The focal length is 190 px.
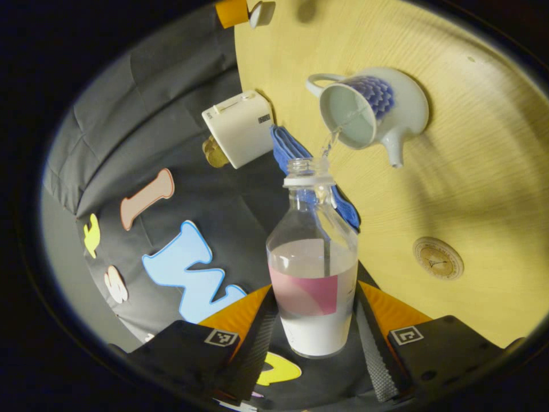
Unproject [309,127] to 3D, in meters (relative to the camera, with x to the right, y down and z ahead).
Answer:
(0.063, -0.180, 0.332)

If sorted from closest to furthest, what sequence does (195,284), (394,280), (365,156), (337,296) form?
(337,296) → (365,156) → (394,280) → (195,284)

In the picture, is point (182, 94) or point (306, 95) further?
point (182, 94)

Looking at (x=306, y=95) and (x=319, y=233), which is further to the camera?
(x=306, y=95)

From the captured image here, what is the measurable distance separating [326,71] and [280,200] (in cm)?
43.6

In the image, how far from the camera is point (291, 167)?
105 millimetres

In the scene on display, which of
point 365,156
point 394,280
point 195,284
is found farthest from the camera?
point 195,284

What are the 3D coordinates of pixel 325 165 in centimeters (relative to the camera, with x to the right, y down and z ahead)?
(2.9, -2.8, 10.2)

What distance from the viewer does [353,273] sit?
0.10m

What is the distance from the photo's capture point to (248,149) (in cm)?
50.7

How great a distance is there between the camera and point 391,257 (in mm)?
338

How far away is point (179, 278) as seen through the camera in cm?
52.0

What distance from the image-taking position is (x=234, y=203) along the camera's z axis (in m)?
0.57

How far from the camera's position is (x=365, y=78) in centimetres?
8.8

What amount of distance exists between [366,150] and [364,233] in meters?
0.25

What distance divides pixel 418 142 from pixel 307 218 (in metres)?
0.15

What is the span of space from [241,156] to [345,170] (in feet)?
1.06

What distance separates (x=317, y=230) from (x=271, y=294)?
7.4cm

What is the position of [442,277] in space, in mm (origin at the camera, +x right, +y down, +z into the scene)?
(283, 146, 191)

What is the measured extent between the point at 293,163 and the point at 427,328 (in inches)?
4.95

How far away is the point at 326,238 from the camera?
9.7cm

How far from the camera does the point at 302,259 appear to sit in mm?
95

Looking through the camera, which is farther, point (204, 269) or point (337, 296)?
point (204, 269)
